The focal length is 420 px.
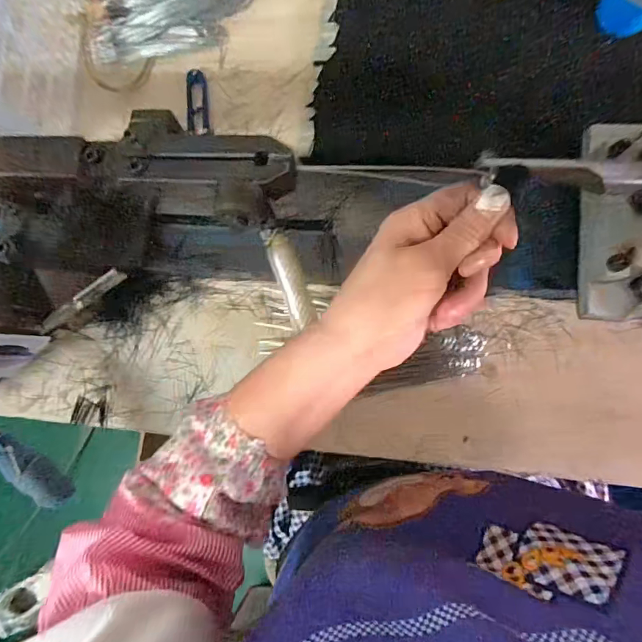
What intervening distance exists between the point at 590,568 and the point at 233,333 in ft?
1.070

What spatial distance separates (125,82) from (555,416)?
548mm

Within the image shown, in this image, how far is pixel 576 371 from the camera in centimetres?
38.1

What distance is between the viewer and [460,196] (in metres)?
0.236

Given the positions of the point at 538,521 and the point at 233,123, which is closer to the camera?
the point at 538,521

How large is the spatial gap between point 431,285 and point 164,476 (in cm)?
19.4

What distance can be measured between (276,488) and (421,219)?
0.190m

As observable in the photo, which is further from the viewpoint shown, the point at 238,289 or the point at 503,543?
the point at 238,289

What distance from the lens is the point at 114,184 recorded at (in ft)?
1.274

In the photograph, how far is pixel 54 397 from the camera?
1.441ft

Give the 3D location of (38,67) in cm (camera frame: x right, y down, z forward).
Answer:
(-27.6, -24.8, 40.8)

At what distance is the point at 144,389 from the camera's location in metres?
0.429

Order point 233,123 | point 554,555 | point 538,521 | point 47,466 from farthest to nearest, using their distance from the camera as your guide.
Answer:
point 233,123 → point 47,466 → point 538,521 → point 554,555

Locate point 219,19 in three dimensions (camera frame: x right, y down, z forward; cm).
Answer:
(-10.7, -32.0, 44.3)

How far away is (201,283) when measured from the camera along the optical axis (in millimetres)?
425

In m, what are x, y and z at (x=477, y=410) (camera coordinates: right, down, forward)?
(0.145, 0.083, 0.386)

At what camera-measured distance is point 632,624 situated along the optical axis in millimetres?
177

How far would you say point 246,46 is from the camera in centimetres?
44.7

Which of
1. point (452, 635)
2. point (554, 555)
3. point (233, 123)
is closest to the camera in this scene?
point (452, 635)

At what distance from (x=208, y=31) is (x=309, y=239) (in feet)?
0.872

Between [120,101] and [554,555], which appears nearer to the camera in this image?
[554,555]

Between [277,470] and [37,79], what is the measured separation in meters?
0.438

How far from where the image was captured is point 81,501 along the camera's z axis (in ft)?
1.278
